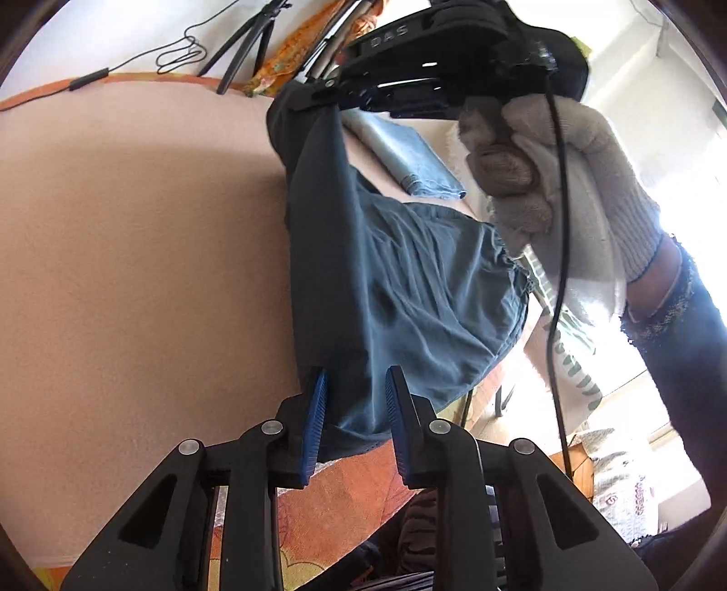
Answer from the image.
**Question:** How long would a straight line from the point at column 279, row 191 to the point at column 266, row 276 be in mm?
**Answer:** 109mm

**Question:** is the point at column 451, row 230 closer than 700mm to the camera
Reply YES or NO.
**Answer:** YES

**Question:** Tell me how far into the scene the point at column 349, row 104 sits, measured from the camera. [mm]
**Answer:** 145mm

